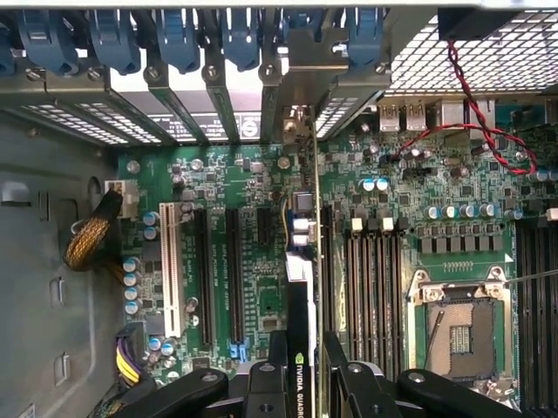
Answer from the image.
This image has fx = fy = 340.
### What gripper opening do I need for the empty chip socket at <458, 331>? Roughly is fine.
Somewhere near 4 cm.

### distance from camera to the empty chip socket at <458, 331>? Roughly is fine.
Somewhere near 24 cm.

